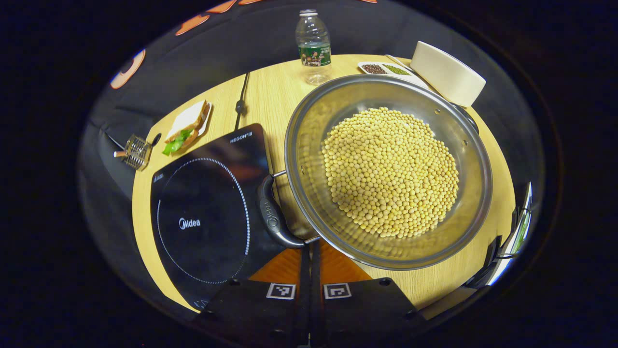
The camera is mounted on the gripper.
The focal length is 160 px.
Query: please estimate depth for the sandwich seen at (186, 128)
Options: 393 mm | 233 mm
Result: 233 mm
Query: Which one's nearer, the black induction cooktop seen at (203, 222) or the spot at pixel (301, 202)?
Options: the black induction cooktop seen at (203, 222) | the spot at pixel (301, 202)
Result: the spot at pixel (301, 202)
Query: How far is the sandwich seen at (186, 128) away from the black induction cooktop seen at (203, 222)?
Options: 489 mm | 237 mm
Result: 237 mm
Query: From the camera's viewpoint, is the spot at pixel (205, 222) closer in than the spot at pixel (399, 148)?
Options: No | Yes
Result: Yes
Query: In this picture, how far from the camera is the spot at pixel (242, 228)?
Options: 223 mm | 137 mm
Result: 137 mm
